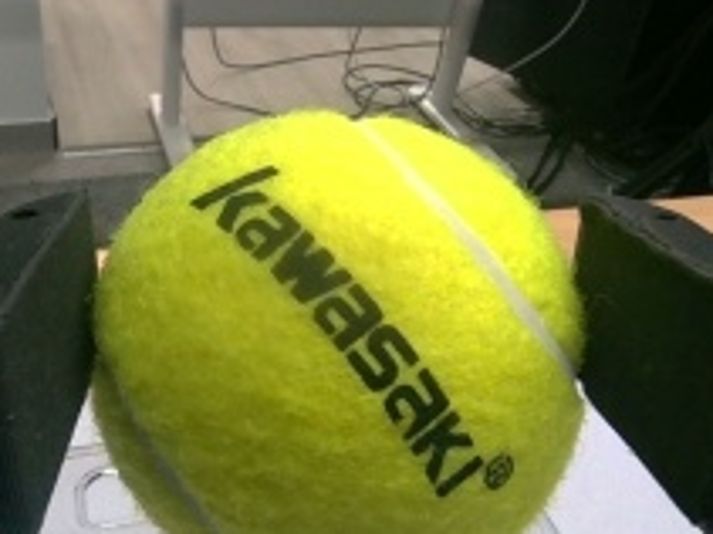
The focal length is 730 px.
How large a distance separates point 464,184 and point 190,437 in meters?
0.05

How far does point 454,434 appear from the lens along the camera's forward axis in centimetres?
8.8

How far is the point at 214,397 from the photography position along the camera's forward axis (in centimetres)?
8.7

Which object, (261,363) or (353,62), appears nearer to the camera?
(261,363)

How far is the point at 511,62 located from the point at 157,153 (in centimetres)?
101.6

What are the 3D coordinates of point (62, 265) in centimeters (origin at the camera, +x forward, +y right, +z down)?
(9.3, -3.9, 0.0)

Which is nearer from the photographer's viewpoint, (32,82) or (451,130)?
(32,82)

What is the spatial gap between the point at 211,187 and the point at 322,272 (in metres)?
0.02

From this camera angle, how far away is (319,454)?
85mm

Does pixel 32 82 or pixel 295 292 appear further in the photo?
pixel 32 82

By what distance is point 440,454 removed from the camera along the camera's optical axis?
0.09m

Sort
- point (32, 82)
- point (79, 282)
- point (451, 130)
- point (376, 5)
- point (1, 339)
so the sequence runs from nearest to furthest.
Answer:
point (1, 339) < point (79, 282) < point (32, 82) < point (376, 5) < point (451, 130)

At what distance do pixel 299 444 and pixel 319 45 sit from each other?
2.47 meters

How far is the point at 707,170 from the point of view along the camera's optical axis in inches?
62.18

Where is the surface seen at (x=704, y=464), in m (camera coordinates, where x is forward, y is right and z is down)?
(0.086, 0.039, 0.023)

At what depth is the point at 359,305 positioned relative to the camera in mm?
86

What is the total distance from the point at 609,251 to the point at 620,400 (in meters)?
0.02

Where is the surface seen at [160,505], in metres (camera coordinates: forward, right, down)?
(0.097, -0.027, 0.033)

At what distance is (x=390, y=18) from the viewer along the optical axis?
187.0 cm

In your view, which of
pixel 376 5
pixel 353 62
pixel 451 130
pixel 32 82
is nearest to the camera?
pixel 32 82

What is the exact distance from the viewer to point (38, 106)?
1.56 m

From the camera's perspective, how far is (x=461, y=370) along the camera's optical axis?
8.8cm

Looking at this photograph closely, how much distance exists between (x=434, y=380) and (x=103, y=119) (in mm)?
1875
